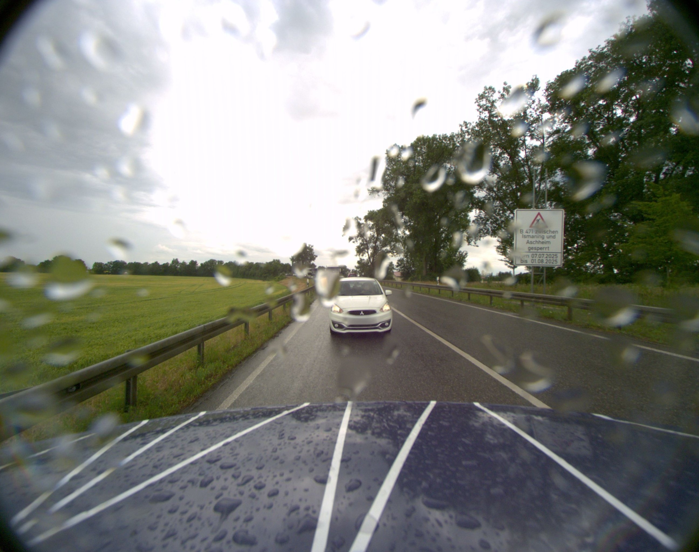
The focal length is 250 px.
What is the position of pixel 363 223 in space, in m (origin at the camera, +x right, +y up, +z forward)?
(4.14, 17.73, 78.87)

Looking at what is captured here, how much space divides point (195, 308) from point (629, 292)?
27.8m

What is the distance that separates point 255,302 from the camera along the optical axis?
76.9 feet

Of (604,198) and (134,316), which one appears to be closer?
(134,316)

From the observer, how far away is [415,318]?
9085 millimetres

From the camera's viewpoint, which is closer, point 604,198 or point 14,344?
point 14,344

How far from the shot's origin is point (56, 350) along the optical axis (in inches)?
333

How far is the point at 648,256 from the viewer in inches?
492

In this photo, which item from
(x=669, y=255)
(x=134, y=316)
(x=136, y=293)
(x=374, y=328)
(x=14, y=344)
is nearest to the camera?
(x=374, y=328)

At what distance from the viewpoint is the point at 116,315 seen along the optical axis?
15.6 metres

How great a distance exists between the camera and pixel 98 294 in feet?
105

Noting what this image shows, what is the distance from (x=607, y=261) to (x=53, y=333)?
4501cm

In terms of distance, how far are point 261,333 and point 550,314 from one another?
9270mm

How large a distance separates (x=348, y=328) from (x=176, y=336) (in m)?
7.57

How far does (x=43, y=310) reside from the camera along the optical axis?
17.7 metres

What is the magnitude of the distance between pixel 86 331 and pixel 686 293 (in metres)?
27.5

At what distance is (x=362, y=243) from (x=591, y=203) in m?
52.6

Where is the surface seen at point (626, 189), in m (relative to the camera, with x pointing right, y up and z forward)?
(31.90, 10.30, 28.43)

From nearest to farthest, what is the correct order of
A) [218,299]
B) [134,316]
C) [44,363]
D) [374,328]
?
[374,328] → [44,363] → [134,316] → [218,299]

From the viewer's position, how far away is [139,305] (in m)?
21.7

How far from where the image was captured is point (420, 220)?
136 feet

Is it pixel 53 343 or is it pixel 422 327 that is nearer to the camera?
pixel 422 327

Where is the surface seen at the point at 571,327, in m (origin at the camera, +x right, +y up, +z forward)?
(6.30, -1.38, 7.01)
